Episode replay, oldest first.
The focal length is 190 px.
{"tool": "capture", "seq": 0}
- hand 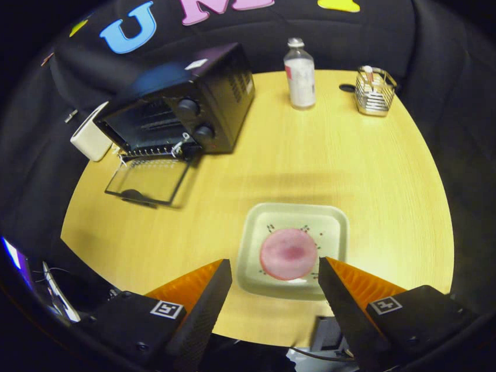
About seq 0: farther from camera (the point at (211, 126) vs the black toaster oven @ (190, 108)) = The point at (211, 126).
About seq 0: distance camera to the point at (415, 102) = 496 millimeters.
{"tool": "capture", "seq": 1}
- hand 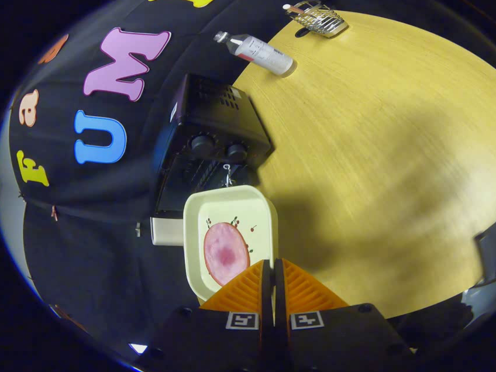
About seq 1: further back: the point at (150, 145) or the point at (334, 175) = The point at (150, 145).
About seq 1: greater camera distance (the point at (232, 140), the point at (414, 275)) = The point at (232, 140).
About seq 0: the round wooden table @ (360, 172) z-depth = 287 millimeters.
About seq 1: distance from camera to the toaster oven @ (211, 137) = 290 millimeters.
